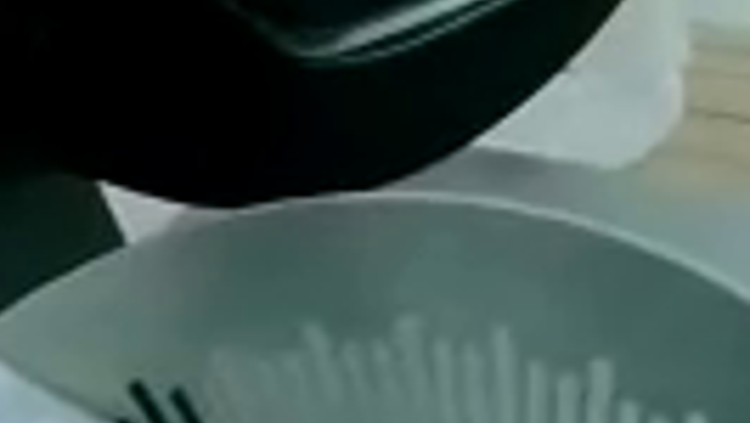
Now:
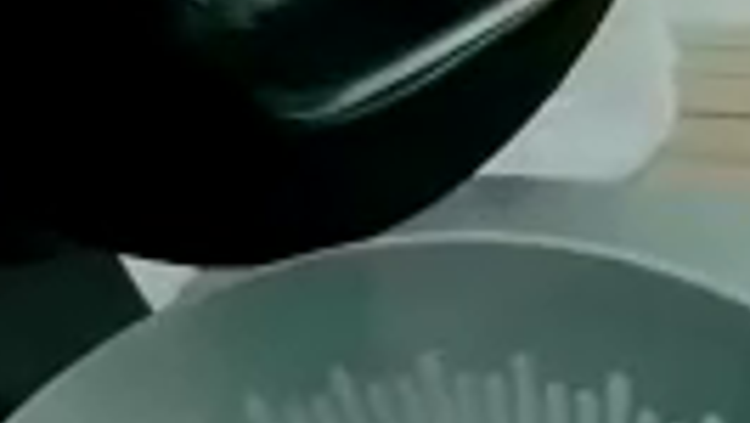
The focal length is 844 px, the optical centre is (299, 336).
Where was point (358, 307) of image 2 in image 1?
[342, 262]
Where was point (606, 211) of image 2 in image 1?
[603, 197]
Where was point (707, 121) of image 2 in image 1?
[713, 120]
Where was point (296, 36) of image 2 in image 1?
out of view
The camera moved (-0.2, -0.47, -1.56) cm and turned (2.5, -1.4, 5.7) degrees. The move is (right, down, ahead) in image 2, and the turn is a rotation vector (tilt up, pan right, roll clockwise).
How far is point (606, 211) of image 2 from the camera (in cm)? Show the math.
In image 1: (603, 197)
Lens distortion: too large to triangulate
Depth by eye ≈ 72.0 cm
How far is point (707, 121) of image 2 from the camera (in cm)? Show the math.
In image 1: (713, 120)
Lens distortion: too large to triangulate
Depth by eye ≈ 91.9 cm
